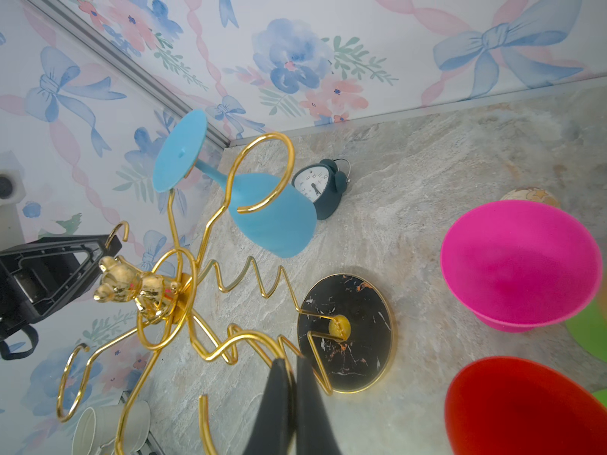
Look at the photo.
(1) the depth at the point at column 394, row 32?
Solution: 0.369 metres.
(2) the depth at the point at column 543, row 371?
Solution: 0.162 metres.
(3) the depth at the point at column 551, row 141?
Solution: 0.334 metres.
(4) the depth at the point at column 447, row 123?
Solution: 0.414 metres.
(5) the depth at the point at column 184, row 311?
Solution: 0.168 metres.
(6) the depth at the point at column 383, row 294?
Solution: 0.382 metres.
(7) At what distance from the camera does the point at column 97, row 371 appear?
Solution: 0.611 metres.
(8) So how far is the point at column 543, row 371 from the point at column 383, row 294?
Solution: 0.222 metres.
